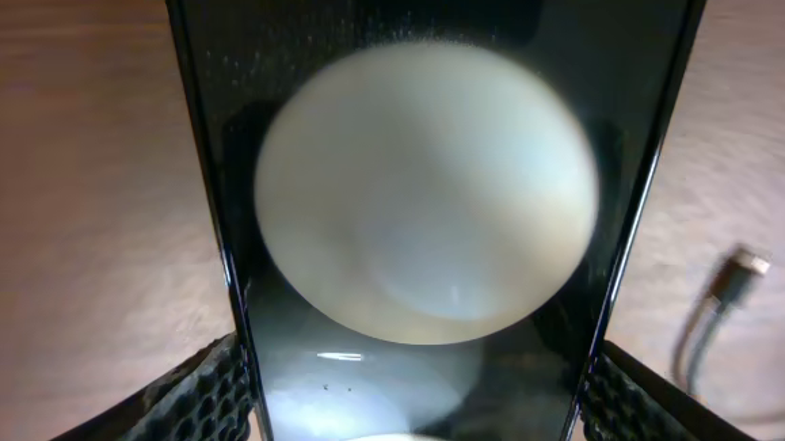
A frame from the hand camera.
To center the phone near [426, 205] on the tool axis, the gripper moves 0 centimetres right and 4 centimetres up.
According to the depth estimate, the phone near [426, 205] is 7 centimetres from the camera.
